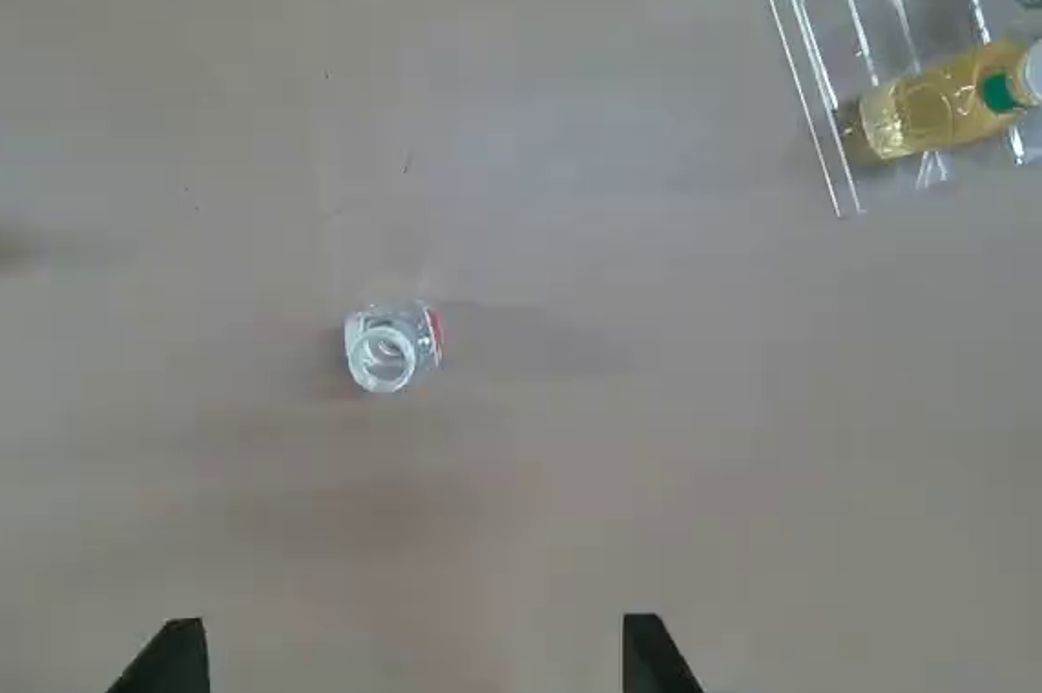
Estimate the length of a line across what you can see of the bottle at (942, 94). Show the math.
Actual size: about 5.8 cm
Edges: (932, 68), (961, 143)
Size in pixels = sqrt((961 - 932)^2 + (143 - 68)^2) = 80 px
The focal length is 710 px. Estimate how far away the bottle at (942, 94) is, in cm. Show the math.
Depth = focal length * actual size / size in pixels = 710 * 5.8 / 80 = 51.5 cm
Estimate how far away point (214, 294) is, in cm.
62.5
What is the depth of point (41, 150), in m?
0.605
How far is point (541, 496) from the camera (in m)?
0.655
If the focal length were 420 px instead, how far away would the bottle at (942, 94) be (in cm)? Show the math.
Depth = focal length * actual size / size in pixels = 420 * 5.8 / 80 = 30.4 cm
